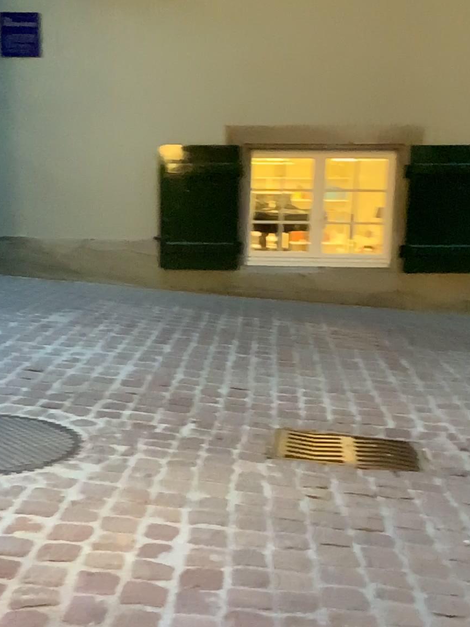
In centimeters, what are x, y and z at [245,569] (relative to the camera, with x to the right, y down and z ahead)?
(2, 58, 196)

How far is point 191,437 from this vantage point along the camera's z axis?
2.95m

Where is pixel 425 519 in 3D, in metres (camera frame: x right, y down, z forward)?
(0.52, 0.56, 2.38)

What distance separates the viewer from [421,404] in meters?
3.63

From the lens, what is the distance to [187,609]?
68.8 inches

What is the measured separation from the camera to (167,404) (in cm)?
334

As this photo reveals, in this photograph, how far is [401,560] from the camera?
2.08m

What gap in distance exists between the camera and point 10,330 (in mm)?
4429

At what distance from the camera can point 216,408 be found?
3345 millimetres

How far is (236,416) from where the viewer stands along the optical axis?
327 cm

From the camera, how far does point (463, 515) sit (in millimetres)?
2424
